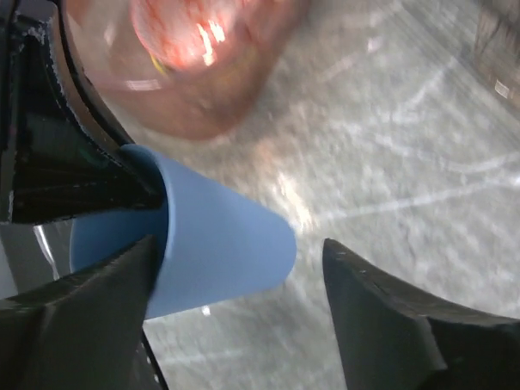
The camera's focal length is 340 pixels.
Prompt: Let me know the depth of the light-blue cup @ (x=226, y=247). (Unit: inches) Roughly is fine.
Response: 7 inches

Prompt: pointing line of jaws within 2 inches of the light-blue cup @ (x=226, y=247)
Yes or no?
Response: Yes

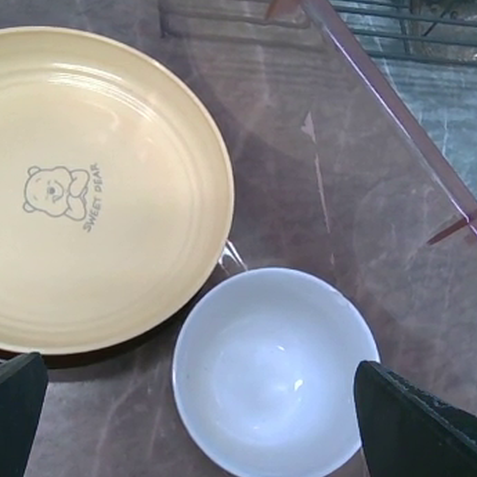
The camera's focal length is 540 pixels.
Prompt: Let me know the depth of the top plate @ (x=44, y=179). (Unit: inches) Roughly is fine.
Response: 13 inches

